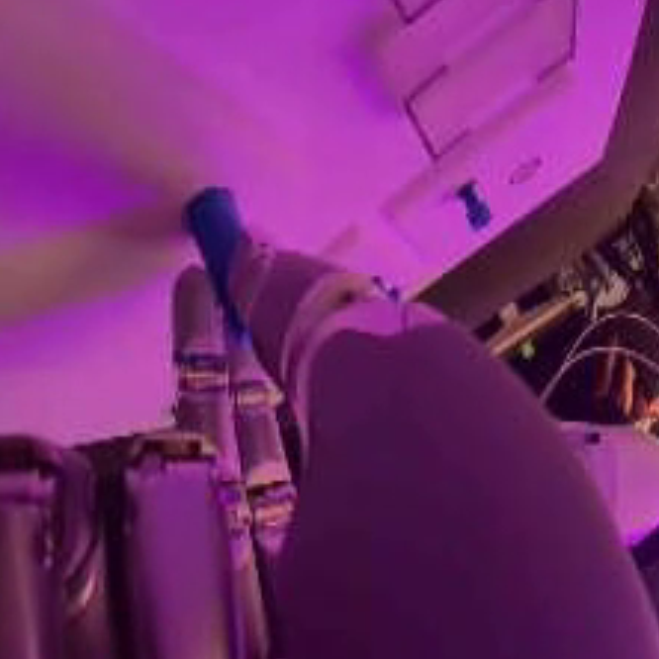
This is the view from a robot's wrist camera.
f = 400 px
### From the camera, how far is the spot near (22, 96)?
Looking through the camera, the spot near (22, 96) is about 2.8 inches away.

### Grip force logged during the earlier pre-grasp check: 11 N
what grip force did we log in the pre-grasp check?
The pre-grasp check logged 11 N.

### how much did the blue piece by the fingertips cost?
I can't tell its price from a photo.

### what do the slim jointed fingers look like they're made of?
Metal, by the look of it

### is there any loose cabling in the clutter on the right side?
Yes, some thin pale cables loop through the clutter there.

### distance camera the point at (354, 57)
The depth of the point at (354, 57) is 4.6 inches.

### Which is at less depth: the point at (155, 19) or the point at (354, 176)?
Checking the point at (155, 19) against the point at (354, 176), the one with less depth is the point at (155, 19).

